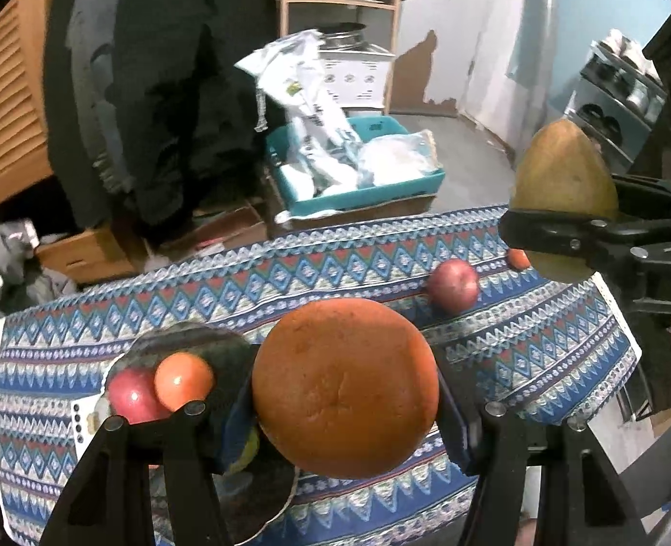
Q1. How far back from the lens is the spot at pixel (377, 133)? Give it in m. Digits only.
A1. 0.726

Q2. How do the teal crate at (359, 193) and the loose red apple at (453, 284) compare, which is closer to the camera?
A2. loose red apple

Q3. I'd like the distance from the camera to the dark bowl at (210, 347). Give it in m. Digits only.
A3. 0.291

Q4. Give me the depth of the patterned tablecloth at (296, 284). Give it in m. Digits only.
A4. 0.362

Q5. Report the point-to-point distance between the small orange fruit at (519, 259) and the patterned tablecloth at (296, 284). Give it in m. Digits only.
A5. 0.357

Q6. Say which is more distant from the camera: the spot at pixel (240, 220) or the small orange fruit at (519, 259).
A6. spot at pixel (240, 220)

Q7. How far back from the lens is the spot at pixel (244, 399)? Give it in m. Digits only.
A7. 0.079

